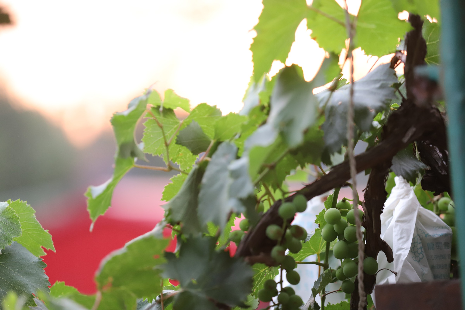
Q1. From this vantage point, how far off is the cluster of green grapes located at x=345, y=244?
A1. About 72.5 centimetres.

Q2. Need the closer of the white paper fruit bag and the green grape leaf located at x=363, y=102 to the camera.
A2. The green grape leaf.

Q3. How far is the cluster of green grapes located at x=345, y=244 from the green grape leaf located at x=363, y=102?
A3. About 23.1 centimetres.

